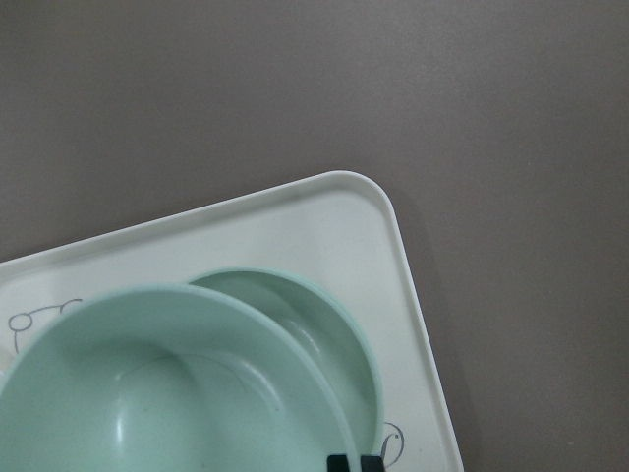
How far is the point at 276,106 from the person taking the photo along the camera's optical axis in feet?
1.005

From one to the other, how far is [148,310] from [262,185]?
0.128 metres

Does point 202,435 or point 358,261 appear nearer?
point 202,435

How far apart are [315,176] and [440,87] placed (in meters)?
0.099

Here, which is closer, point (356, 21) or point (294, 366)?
point (294, 366)

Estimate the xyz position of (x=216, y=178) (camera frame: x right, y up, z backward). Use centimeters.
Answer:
(-6.7, 3.8, -30.8)

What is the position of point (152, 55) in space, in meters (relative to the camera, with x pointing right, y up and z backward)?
(-0.116, 0.127, -0.322)

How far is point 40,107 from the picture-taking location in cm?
33.1

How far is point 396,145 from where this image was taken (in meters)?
0.293

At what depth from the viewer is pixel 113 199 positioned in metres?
0.317

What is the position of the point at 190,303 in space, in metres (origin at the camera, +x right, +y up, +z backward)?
(-0.056, -0.030, -0.201)

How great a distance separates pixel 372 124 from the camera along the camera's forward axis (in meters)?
0.297

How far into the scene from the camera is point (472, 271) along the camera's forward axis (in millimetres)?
281

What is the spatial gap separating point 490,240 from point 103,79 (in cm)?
28.8

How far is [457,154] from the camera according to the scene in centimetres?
28.8

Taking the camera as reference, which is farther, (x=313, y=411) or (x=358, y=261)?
(x=358, y=261)

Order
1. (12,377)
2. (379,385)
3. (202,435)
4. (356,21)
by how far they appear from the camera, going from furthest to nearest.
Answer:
1. (356,21)
2. (379,385)
3. (202,435)
4. (12,377)

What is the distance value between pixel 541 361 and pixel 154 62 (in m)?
0.321

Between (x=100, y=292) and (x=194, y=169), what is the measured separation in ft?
0.346

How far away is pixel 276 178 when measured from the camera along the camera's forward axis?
302mm

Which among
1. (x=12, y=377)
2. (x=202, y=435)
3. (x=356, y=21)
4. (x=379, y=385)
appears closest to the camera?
(x=12, y=377)

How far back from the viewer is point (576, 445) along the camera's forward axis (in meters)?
0.265

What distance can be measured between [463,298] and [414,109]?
0.124 m
